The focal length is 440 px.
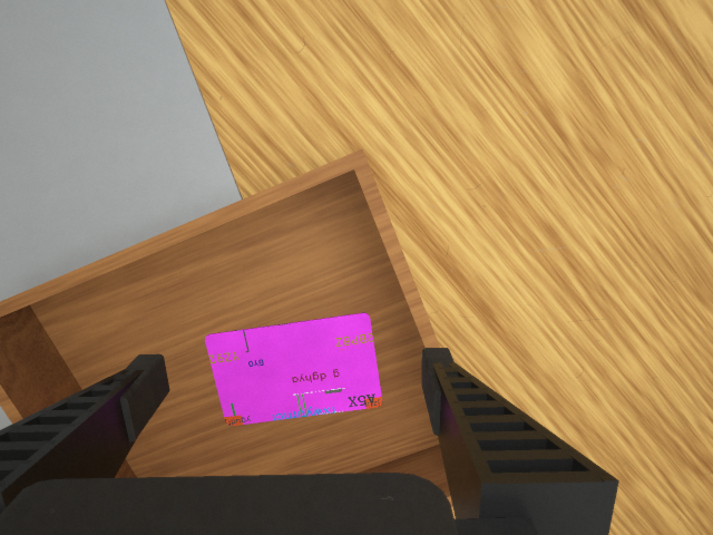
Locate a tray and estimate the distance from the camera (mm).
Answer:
[232, 291], 223 mm

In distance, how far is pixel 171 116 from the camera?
0.674ft

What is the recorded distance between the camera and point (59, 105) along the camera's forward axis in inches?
8.05

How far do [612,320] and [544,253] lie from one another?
2.09 inches

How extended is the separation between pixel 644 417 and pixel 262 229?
231mm

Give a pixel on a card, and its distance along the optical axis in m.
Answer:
[295,369], 0.233 m

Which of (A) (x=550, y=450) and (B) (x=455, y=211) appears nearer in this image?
(A) (x=550, y=450)

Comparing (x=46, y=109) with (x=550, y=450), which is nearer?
(x=550, y=450)

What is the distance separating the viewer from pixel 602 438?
24.9 centimetres

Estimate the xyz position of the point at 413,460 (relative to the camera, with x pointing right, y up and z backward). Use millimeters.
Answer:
(31, -105, -240)

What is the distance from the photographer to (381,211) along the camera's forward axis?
17.5 centimetres

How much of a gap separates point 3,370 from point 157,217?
0.311ft

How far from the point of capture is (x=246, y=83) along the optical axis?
0.669 ft

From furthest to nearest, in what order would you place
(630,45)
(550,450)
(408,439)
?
(408,439) → (630,45) → (550,450)

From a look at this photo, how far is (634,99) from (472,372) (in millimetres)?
153

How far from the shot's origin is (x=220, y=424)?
0.242 m

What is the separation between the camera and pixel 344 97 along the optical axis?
0.205 m

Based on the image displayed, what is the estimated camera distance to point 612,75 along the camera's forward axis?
202 millimetres

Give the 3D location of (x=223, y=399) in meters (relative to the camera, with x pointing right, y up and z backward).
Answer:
(-0.071, -0.071, -0.238)
